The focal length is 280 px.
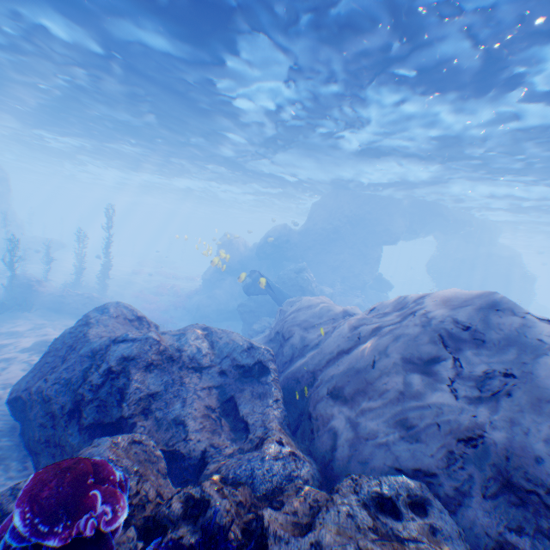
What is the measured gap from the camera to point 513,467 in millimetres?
2936

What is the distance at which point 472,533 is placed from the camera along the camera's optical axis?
9.15 feet

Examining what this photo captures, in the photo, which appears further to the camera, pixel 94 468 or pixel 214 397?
pixel 214 397

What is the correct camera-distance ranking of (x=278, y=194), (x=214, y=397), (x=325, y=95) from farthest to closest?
(x=278, y=194)
(x=325, y=95)
(x=214, y=397)

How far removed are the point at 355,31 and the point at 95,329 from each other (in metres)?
11.0

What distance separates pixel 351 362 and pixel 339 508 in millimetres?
2779

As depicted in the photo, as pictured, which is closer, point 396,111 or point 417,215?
point 396,111

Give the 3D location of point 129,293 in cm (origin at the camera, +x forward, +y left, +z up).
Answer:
(2820, 1494, -189)

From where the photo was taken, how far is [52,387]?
4.98 metres

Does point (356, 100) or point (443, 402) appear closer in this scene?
point (443, 402)

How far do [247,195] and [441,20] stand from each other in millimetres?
32058

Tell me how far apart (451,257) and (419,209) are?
1002 cm

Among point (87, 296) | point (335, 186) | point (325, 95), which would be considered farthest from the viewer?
point (335, 186)

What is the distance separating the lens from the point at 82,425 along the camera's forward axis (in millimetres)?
4508

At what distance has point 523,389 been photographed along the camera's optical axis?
3.39 meters

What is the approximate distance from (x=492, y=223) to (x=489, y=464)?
3671 cm

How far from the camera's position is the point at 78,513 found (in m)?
2.02

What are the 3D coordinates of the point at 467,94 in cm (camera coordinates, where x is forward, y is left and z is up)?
(1030, -719, 674)

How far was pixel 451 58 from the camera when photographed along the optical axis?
8680 millimetres

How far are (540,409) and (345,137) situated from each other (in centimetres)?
1540

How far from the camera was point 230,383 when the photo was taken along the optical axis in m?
6.07

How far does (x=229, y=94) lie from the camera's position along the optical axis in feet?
42.2

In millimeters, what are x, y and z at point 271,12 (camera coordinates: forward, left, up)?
(8055, 88, 7690)
